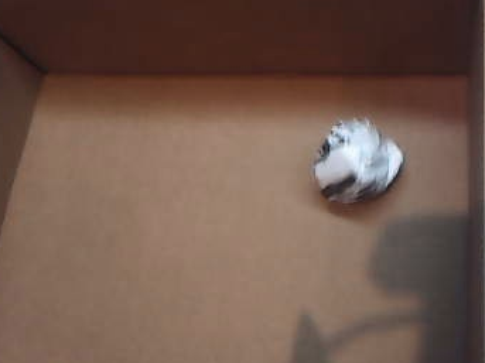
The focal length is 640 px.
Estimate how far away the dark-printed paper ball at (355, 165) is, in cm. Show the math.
Real size ~ 3.2 cm
Edge pixels: (327, 200), (381, 133)
Size in the image = sqrt((381 - 327)**2 + (200 - 133)**2) = 86 px
Distance from the camera = focal length * real size / size in the image = 640 * 3.2 / 86 = 23.8 cm
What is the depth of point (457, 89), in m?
0.259
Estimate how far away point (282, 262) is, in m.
0.248
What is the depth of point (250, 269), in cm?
25.0
